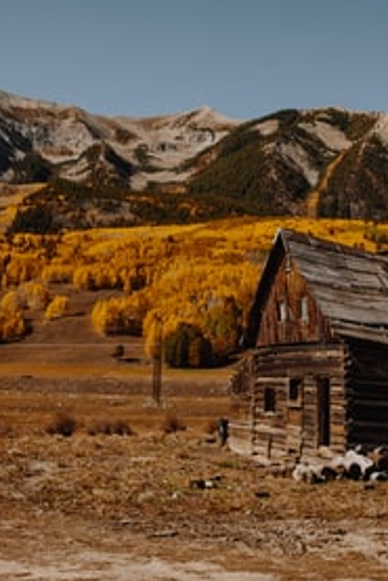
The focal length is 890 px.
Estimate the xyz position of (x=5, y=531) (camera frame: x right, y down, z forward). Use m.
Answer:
(-3.37, 4.31, 17.09)

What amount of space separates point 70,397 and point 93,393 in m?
2.44

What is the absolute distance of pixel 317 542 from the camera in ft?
53.9

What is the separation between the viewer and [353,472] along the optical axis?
80.1 ft

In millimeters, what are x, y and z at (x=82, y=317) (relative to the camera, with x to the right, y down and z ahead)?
(-9082, 2177, 75368)

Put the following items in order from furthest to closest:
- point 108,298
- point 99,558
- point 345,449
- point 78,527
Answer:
point 108,298 > point 345,449 > point 78,527 > point 99,558

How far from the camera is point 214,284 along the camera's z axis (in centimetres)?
7612

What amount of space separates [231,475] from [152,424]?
1422 centimetres

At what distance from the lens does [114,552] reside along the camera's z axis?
1527cm

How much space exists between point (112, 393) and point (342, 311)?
88.7ft

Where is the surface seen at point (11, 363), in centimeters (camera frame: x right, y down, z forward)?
(-1257, 499, 6423)

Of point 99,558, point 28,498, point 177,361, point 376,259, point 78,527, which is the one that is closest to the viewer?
point 99,558

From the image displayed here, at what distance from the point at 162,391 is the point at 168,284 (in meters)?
26.7

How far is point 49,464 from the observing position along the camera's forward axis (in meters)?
26.1

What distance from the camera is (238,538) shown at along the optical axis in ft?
54.9

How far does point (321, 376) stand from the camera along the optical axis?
88.0 ft

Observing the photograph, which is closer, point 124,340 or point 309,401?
point 309,401

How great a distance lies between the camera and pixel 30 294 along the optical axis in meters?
80.8

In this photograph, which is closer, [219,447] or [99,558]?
[99,558]

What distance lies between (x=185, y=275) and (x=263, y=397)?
4745 cm

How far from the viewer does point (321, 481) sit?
23.8 m

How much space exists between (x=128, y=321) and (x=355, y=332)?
4741 cm

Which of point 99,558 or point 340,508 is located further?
point 340,508
